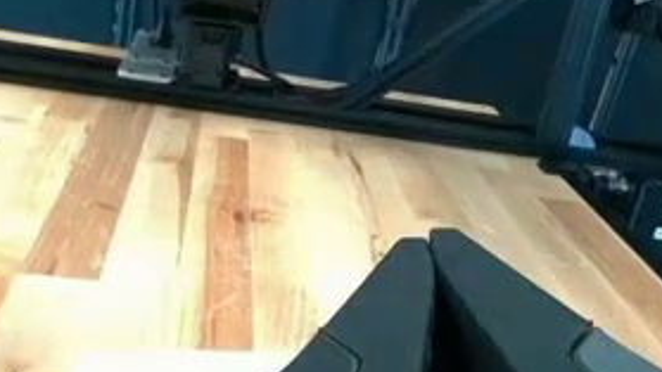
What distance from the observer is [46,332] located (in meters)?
0.394

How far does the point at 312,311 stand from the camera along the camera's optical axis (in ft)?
1.494

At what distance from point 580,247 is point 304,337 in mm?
284

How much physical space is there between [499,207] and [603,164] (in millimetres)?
185

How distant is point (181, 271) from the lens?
0.468 meters

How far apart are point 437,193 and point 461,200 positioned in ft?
0.070

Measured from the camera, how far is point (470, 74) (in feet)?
2.933

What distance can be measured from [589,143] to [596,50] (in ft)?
0.320

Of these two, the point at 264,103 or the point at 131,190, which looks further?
the point at 264,103

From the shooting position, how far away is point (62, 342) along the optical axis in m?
0.388

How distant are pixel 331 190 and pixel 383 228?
68 mm

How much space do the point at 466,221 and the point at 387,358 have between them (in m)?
0.561

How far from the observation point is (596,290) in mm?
546

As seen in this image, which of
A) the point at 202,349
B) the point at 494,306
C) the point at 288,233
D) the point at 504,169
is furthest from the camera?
the point at 504,169

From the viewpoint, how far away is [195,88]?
0.752 m

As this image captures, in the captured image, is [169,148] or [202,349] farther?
[169,148]

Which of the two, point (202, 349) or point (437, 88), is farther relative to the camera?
point (437, 88)

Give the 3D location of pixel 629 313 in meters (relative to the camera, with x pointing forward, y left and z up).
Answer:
(0.525, -0.207, -0.088)

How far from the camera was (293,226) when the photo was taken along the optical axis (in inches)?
21.76

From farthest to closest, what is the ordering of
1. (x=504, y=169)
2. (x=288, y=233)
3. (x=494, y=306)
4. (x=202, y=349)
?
(x=504, y=169) → (x=288, y=233) → (x=202, y=349) → (x=494, y=306)

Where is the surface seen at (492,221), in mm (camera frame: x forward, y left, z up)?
(630, -134, -29)

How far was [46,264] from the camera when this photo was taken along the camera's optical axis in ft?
1.475

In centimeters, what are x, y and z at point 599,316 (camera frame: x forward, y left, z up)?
(51.3, -18.1, -8.7)
